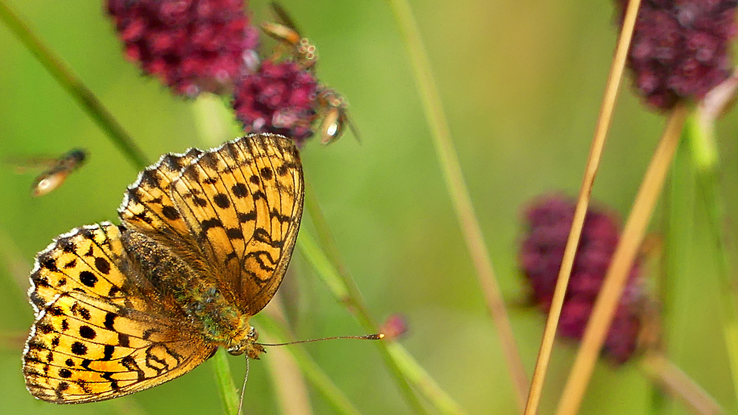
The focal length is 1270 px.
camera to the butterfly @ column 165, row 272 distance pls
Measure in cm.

16.5 cm.

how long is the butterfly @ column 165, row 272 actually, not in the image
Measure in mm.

Looks like 44 mm.

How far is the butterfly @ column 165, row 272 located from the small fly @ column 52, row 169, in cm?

roughly 2.4 cm

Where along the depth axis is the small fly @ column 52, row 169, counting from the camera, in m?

That's 0.146 m.

